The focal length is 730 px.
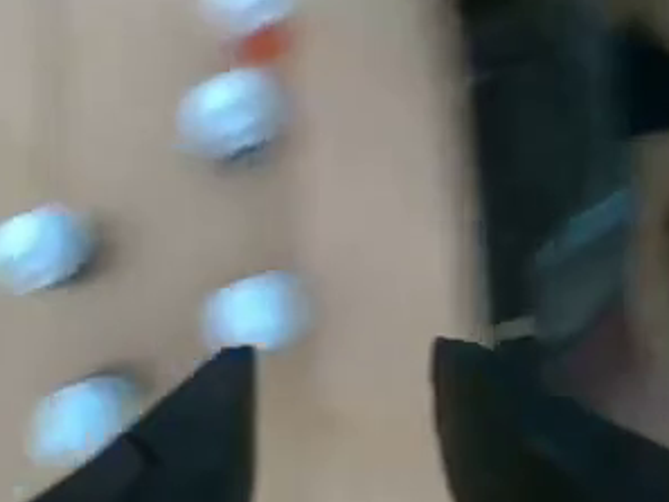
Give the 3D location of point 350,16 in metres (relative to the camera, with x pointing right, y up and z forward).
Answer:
(0.004, 0.067, 0.208)

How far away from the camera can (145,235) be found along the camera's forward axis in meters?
0.199

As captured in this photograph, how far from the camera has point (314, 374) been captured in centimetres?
20.2

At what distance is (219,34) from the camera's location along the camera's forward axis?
0.204m

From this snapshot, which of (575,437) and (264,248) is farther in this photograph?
(264,248)

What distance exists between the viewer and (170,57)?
202mm

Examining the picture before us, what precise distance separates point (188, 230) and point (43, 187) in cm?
4.2

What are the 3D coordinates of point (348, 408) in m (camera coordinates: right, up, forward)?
(0.003, -0.043, 0.202)

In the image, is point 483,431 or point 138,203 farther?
point 138,203

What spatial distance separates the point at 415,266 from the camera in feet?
0.678

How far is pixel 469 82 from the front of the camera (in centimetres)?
21.1

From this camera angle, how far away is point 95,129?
19.9 centimetres

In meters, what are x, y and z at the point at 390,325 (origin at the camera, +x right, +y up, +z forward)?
(0.015, -0.020, 0.205)

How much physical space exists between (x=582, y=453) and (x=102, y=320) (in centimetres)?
15.2

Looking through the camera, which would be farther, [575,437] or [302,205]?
[302,205]

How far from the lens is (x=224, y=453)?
74 millimetres

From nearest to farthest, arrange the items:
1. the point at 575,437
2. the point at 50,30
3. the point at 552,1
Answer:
the point at 575,437, the point at 552,1, the point at 50,30

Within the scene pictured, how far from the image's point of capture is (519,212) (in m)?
0.211

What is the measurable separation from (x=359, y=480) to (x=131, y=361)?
0.070 m

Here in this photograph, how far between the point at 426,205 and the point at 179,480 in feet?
0.498

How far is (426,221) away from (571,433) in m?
0.133

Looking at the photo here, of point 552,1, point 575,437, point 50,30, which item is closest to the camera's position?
point 575,437

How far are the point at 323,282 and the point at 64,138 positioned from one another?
83mm
